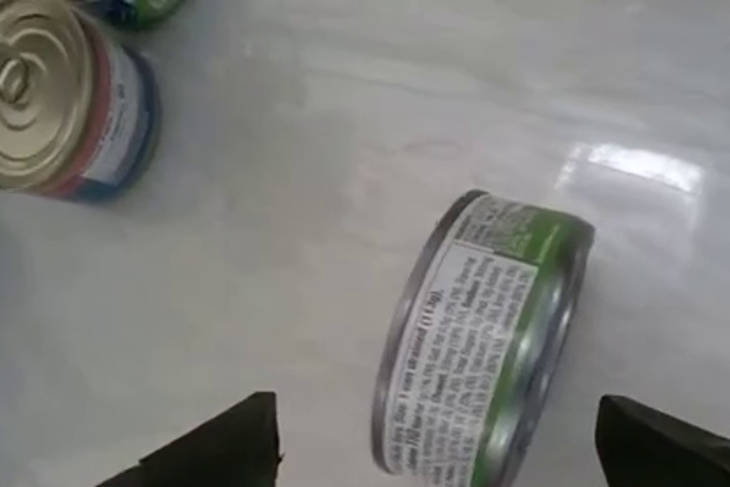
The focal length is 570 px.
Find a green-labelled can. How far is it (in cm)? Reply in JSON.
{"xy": [484, 352], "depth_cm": 13.1}
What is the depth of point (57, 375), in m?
0.295
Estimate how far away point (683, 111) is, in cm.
18.6
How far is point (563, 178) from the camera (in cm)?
20.0
